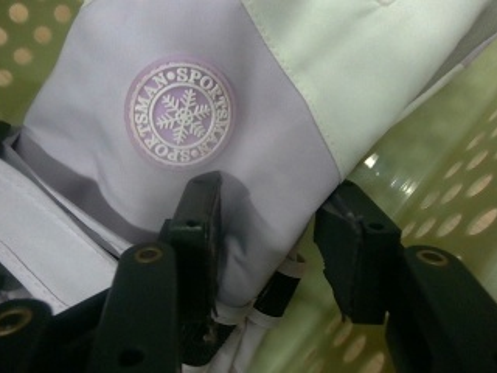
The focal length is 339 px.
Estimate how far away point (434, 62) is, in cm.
9.0
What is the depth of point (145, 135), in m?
0.089
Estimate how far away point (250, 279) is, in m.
0.089
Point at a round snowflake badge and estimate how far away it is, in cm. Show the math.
Pixel: (182, 114)
Opposite edges: (179, 61), (179, 165)
Size in pixels = 165 - 61 = 104 px
Physical size ~ 2.7 cm
Depth = focal length * physical size / size in pixels = 339 * 2.7 / 104 = 8.8 cm
